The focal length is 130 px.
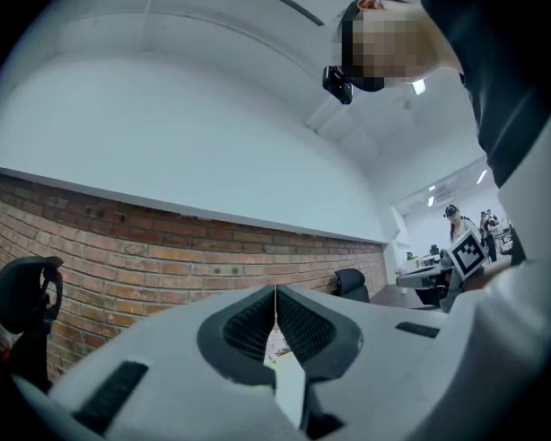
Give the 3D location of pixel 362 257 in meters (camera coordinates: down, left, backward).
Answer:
(0.450, -1.067, -1.463)

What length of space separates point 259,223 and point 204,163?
0.387 m

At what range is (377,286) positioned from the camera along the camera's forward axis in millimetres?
1504

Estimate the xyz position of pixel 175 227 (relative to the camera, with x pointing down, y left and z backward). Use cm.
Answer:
(3.3, 44.5, -52.0)

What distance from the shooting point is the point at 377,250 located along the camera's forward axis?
1.884 metres

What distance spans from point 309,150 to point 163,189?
1.232m

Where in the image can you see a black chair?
(26, 299)

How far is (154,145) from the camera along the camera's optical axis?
0.424m

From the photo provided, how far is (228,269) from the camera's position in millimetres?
599

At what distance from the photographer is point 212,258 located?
57.4 centimetres

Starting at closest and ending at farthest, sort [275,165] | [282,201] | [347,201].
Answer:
[282,201] → [275,165] → [347,201]

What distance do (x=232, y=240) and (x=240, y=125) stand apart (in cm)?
74.9

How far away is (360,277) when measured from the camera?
0.980 m

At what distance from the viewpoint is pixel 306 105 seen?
1.487 metres

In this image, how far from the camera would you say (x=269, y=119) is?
1.026m

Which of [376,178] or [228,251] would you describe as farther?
[376,178]

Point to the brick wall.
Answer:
(121,242)

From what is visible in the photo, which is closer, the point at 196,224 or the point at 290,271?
the point at 196,224

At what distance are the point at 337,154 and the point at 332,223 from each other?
1.321m
